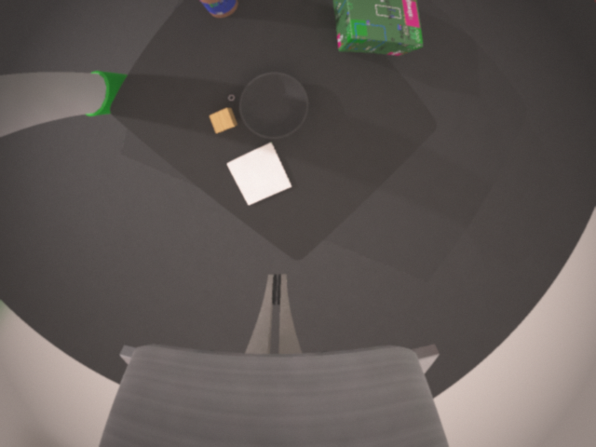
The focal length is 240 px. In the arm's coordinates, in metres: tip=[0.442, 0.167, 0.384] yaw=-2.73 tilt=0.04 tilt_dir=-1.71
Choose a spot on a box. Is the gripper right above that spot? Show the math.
Box: pixel (378, 26)
Where the gripper would land: (281, 162)
Gap right in the image ≈ 0.137 m
Gap up in the image ≈ 0.217 m
Image right, in the arm's axes = (cos(yaw), sin(yaw)) = (cos(-2.73), sin(-2.73)) = (-0.916, -0.400)
Image up, in the arm's axes = (-sin(yaw), cos(yaw)) = (0.400, -0.916)
Move = gap right × image right + gap up × image up = 0.137 × (-0.916, -0.400) + 0.217 × (0.400, -0.916) = (-0.039, -0.254) m
New position = tip + move = (0.442, 0.167) + (-0.039, -0.254) = (0.403, -0.087) m
Distance to move = √((-0.039)² + (-0.254)²) = 0.257 m
Lined up (within 0.02 m)? 0.257 ≥ 0.02, so no
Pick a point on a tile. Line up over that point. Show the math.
Tile: pixel (259, 173)
Where the gripper would land: (281, 162)
Gap right in the image ≈ -0.039 m
Gap up in the image ≈ -0.016 m
Image right, in the arm's axes = (cos(yaw), sin(yaw)) = (cos(-2.73), sin(-2.73)) = (-0.916, -0.400)
Image up, in the arm's axes = (-sin(yaw), cos(yaw)) = (0.400, -0.916)
Move = gap right × image right + gap up × image up = -0.039 × (-0.916, -0.400) + (-0.016) × (0.400, -0.916) = (0.029, 0.030) m
New position = tip + move = (0.442, 0.167) + (0.029, 0.030) = (0.471, 0.197) m
Distance to move = √(0.029² + 0.030²) = 0.042 m
Lined up before moving (within 0.02 m)? 0.042 ≥ 0.02, so no
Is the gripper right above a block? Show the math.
Block: pixel (223, 120)
Where the gripper would land: (281, 162)
Gap right in the image ≈ -0.088 m
Gap up in the image ≈ 0.079 m
Image right, in the arm's axes = (cos(yaw), sin(yaw)) = (cos(-2.73), sin(-2.73)) = (-0.916, -0.400)
Image up, in the arm's axes = (-sin(yaw), cos(yaw)) = (0.400, -0.916)
Move = gap right × image right + gap up × image up = -0.088 × (-0.916, -0.400) + 0.079 × (0.400, -0.916) = (0.112, -0.037) m
New position = tip + move = (0.442, 0.167) + (0.112, -0.037) = (0.554, 0.130) m
Distance to move = √(0.112² + (-0.037)²) = 0.118 m
Lined up (within 0.02 m)? 0.118 ≥ 0.02, so no
